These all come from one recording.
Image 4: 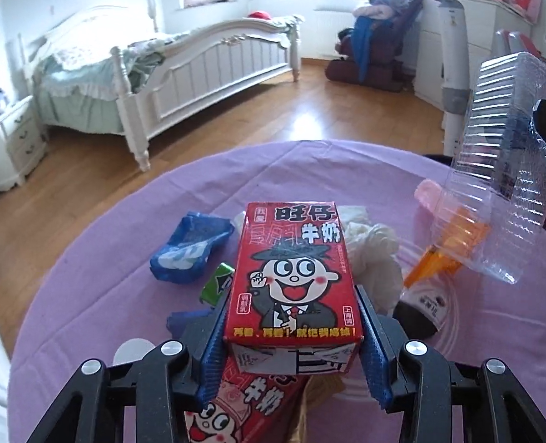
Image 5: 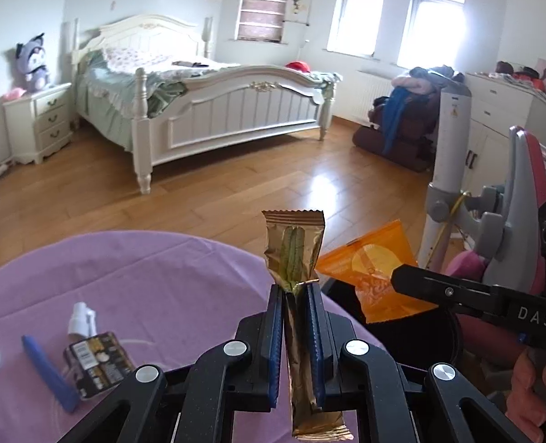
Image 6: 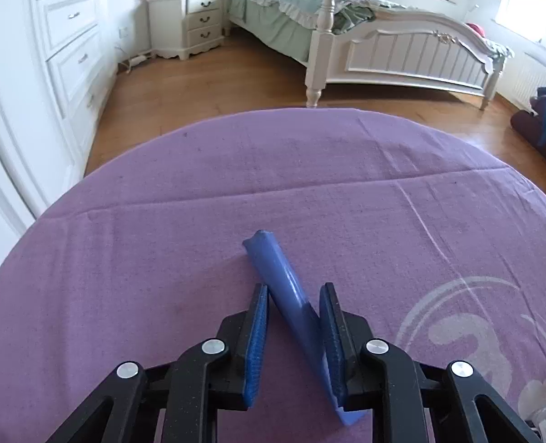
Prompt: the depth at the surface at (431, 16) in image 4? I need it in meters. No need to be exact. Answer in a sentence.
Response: The distance between the lens and the surface at (431, 16) in image 4 is 1.6m.

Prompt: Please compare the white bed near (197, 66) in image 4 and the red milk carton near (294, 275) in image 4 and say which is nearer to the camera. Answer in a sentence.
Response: Between the red milk carton near (294, 275) in image 4 and the white bed near (197, 66) in image 4, the nearer to the camera turns out to be the red milk carton.

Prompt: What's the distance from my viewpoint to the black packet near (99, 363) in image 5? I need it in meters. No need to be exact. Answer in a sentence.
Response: The depth at the black packet near (99, 363) in image 5 is 0.2m.

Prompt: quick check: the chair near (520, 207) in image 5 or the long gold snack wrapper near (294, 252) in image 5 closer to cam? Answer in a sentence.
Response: Depth-wise, of the chair near (520, 207) in image 5 and the long gold snack wrapper near (294, 252) in image 5, the nearer is the long gold snack wrapper.

